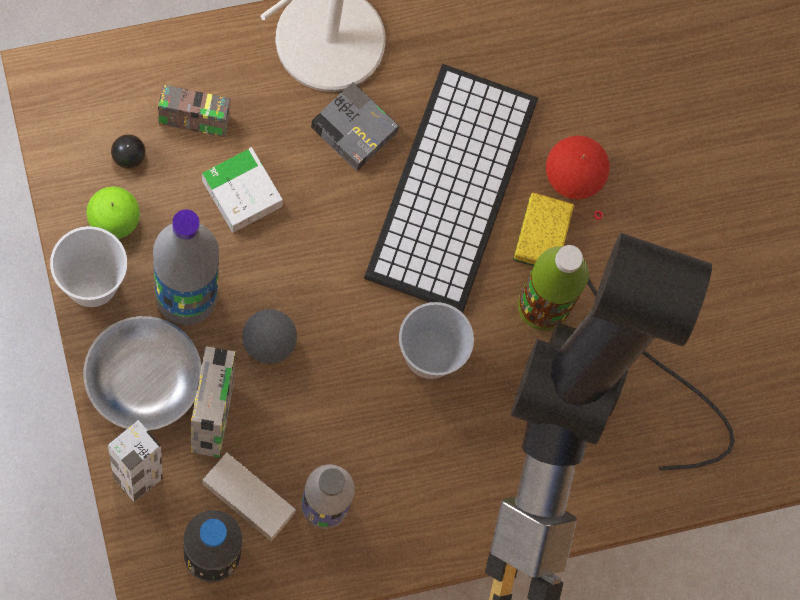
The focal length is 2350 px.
Does the box at <354, 126> fall at a range of less than 660 cm from the camera?
a. Yes
b. No
Answer:
a
Does the surface at <109, 578> fall at a range of less than 590 cm from the camera?
a. Yes
b. No
Answer:
a
Does the ball at <269, 336> fall at a range of less than 200 cm from the camera?
a. No
b. Yes
Answer:
a
Does the keyboard at <451, 188> fall at a range of less than 200 cm from the camera?
a. No
b. Yes
Answer:
a
Does the surface at <505, 146> fall at a range of less than 200 cm from the camera?
a. No
b. Yes
Answer:
a
